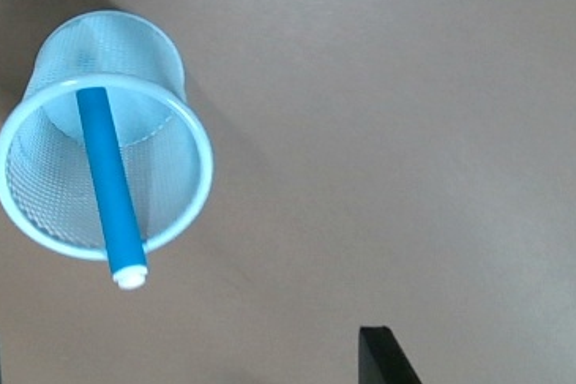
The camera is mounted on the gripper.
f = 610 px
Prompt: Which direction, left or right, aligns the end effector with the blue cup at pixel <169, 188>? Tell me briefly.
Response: Left.

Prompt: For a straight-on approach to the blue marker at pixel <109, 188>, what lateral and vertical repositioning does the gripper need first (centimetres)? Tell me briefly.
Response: You'd go 3.6 cm to the left and 1.7 cm up.

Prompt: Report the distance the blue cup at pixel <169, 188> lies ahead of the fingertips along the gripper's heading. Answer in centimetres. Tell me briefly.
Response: That'd be 12.5 cm.

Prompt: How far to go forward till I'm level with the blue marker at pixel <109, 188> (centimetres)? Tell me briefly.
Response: 10.4 cm from the fingertips.

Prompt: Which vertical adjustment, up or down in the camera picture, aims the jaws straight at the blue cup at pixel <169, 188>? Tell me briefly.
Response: Nudge it up.

